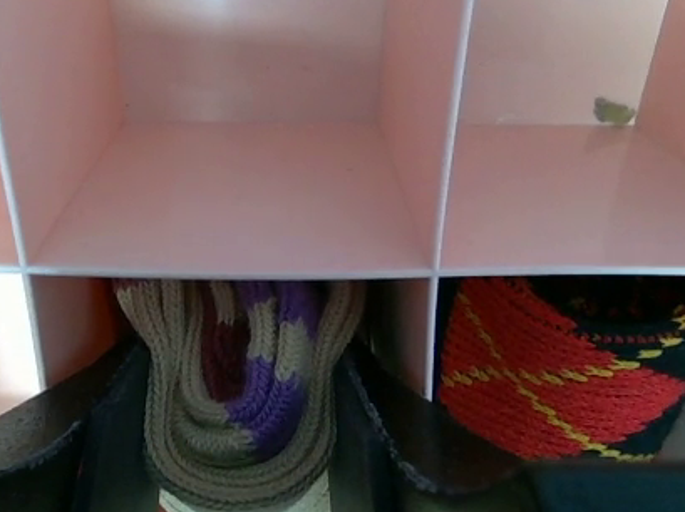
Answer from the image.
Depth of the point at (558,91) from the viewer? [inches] About 6.1 in
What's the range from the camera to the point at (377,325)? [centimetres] About 13.5 cm
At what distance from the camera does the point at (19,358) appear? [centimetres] About 18.0 cm
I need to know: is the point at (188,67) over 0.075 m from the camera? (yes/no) Yes
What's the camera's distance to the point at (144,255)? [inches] About 3.8 in
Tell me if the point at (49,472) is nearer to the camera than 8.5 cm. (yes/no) Yes
